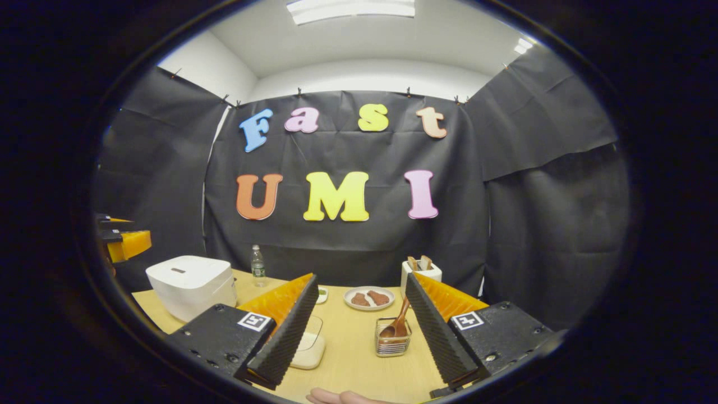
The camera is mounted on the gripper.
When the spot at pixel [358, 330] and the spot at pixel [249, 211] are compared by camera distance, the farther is the spot at pixel [249, 211].
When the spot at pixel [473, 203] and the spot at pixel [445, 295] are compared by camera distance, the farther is the spot at pixel [473, 203].
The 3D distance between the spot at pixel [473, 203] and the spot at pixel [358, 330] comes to 924 mm.
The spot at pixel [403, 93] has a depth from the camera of 1027 mm.
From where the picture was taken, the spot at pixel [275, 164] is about 967 mm away.
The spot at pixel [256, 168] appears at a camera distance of 954 mm.
